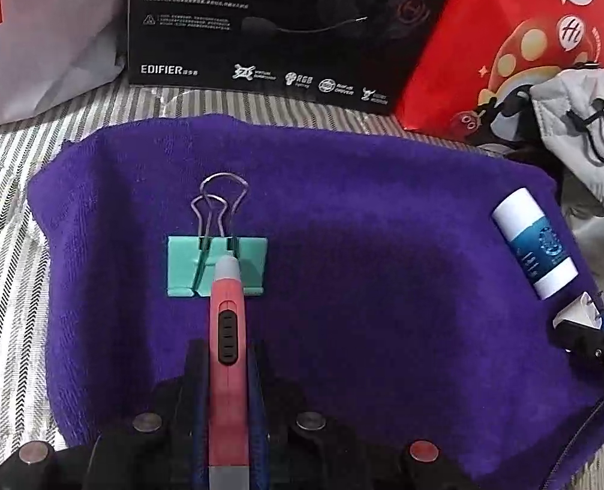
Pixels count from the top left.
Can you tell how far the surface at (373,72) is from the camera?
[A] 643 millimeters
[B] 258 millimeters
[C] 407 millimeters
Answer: B
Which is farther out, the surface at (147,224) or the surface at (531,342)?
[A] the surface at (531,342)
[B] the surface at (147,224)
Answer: A
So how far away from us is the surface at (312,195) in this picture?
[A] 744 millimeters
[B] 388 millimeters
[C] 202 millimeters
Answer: C
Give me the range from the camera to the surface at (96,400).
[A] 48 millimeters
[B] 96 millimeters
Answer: B
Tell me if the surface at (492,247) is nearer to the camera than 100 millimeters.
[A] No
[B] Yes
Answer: A
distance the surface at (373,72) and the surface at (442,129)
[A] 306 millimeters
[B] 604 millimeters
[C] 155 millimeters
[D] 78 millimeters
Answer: D
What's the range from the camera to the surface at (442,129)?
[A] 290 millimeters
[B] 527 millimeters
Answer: A
